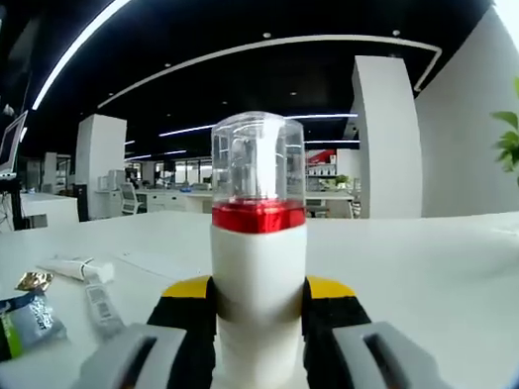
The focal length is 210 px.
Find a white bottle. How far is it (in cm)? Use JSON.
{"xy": [258, 229], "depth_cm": 8.7}
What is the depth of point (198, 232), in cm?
59.4
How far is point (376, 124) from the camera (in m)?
2.02
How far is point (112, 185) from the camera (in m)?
3.33
